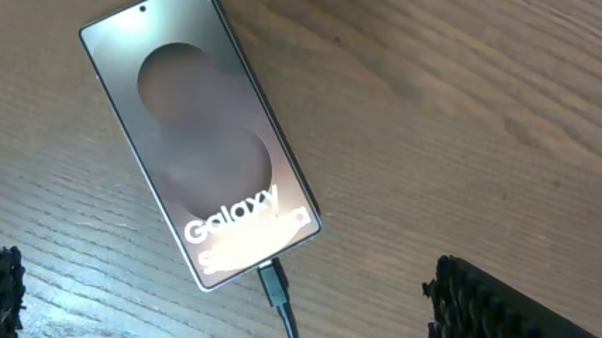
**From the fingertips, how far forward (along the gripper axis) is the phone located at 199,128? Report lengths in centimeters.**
The phone located at 199,128 is 16.0 cm ahead.

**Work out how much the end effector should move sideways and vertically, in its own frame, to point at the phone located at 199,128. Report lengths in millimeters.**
You'd move 21 mm left and 45 mm down.

